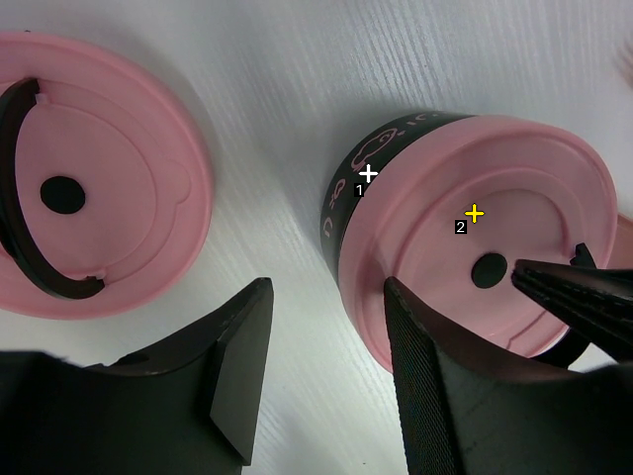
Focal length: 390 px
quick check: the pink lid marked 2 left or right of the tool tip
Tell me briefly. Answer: Right.
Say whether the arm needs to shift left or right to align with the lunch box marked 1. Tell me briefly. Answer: For the lunch box marked 1, it's right.
